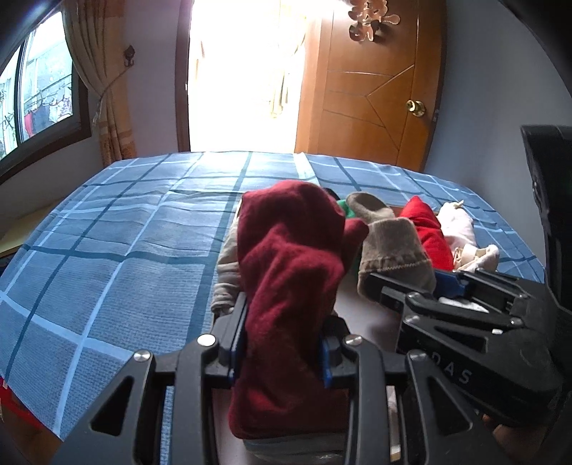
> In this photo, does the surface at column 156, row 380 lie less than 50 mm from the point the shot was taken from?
no
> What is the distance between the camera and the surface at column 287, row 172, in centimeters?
38.3 cm
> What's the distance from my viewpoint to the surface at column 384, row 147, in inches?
31.7 in
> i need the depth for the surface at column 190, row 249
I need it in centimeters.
20.9 cm
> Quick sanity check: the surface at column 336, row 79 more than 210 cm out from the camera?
no
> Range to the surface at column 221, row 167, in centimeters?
38.4 cm
